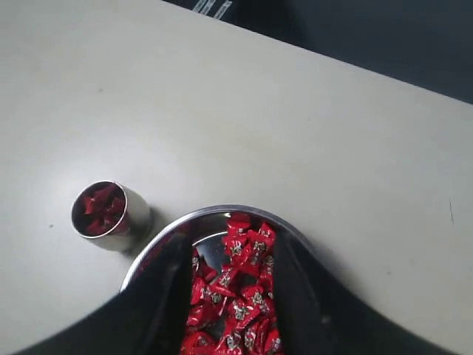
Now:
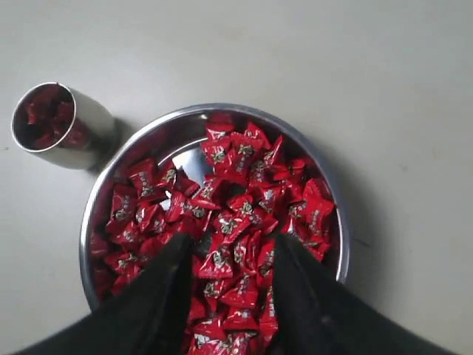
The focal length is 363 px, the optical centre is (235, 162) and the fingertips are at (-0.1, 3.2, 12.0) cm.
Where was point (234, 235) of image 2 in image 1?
[246, 321]
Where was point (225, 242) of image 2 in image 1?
[237, 327]
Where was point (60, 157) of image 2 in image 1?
[104, 241]
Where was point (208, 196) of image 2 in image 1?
[225, 284]
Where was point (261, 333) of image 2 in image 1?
out of view
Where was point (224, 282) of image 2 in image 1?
out of view
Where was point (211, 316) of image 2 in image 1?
out of view
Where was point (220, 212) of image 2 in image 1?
[234, 299]
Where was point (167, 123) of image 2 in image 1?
[196, 218]
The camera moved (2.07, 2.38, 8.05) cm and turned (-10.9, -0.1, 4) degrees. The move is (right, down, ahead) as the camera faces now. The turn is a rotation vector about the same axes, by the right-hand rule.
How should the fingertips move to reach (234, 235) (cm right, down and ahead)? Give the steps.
Same point in image 1: (246, 321)
Lens distortion: small
With the camera's turn undone = (246, 321) rotated by (10.9, 0.1, -4) degrees = (254, 243)
Shift in x = 254 - 234 = 20 px
Pixels from centre = 254 - 235 = 19 px
Depth = (focal length × move right - pixels from centre × move ahead) / shift = (363 × 2.07 - 19 × 8.05) / 20 = (751.41 - 152.95) / 20 = 598.46 / 20 = 29.9 cm
Right of the camera = (x - centre x) × depth / focal length = (234 - 235) × 29.9 / 363 = -0.1 cm
Down from the camera = (y - centre y) × depth / focal length = (235 - 162) × 29.9 / 363 = 6.0 cm
From the fingertips = (right, down, depth) - fingertips = (-0.1, 6.0, 29.9) - (-0.1, 3.2, 12.0) = (0.0, 2.8, 17.9) cm
Would the fingertips close on that exact spot? no
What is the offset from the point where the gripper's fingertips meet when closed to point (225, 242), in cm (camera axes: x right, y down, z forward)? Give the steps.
Same point in image 1: (237, 327)
Lens distortion: small
With the camera's turn undone = (237, 327) rotated by (10.9, 0.1, -4) degrees = (246, 249)
Shift in x = 246 - 225 = 21 px
Pixels from centre = 246 - 235 = 11 px
Depth = (focal length × move right - pixels from centre × move ahead) / shift = (363 × 2.07 - 11 × 8.05) / 21 = (751.41 - 88.55) / 21 = 662.86 / 21 = 31.6 cm
Right of the camera = (x - centre x) × depth / focal length = (225 - 235) × 31.6 / 363 = -0.9 cm
Down from the camera = (y - centre y) × depth / focal length = (242 - 162) × 31.6 / 363 = 7.0 cm
From the fingertips = (right, down, depth) - fingertips = (-0.9, 7.0, 31.6) - (-0.1, 3.2, 12.0) = (-0.8, 3.8, 19.6) cm
Would the fingertips close on that exact spot? no
